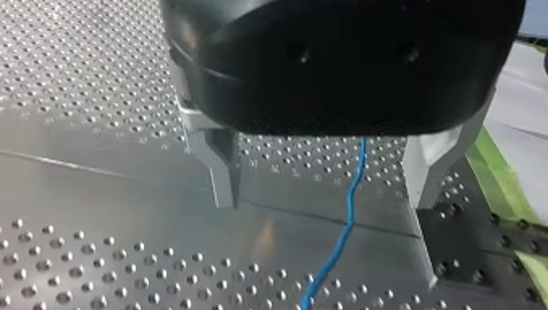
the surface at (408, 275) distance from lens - 37.1 centimetres.
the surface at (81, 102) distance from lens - 46.5 centimetres.
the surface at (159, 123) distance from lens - 46.6 centimetres.
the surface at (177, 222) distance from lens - 36.4 centimetres.
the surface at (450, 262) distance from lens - 38.7 centimetres.
